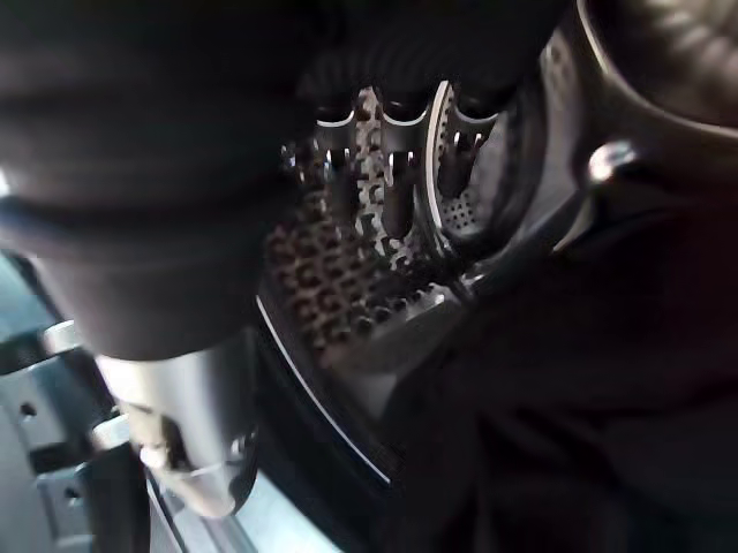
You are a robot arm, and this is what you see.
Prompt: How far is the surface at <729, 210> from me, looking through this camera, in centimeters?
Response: 16.0 centimeters.

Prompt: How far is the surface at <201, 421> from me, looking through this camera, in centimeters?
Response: 8.0 centimeters.

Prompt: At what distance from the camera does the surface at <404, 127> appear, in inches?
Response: 4.9 inches.

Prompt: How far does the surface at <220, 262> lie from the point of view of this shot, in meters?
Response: 0.063 meters.

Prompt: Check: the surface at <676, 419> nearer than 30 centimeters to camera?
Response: Yep.

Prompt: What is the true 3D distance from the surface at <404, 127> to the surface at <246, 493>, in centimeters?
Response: 12.2 centimeters.

